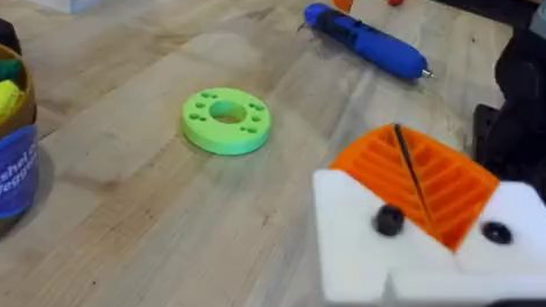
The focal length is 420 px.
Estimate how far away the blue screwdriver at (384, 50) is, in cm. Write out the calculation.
Actual size ≈ 21.4 cm
Opposite edges: (305, 11), (433, 75)
Apparent size = √((433 - 305)² + (75 - 11)²) = 143 px
Distance from the camera = focal length × actual size / apparent size = 420 × 21.4 / 143 = 62.9 cm
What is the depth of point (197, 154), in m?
0.391
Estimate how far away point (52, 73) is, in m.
0.442
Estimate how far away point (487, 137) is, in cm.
43.5
